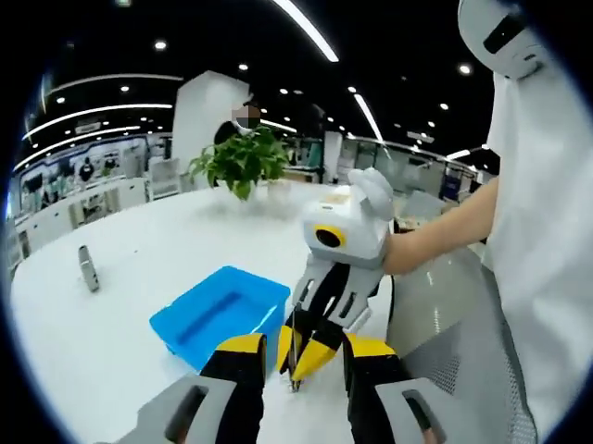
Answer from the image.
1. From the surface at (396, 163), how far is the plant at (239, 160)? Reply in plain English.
My estimate is 529.8 cm.
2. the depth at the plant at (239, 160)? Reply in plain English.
58.0 cm or so.
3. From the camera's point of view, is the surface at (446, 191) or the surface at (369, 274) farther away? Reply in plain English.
It would be the surface at (446, 191).
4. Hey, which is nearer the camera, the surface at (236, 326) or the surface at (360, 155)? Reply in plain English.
The surface at (236, 326) is the nearer one.
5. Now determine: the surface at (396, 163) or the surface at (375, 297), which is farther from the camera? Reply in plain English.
Looks like the surface at (396, 163).
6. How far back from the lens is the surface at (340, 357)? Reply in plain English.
22.3 cm, roughly.
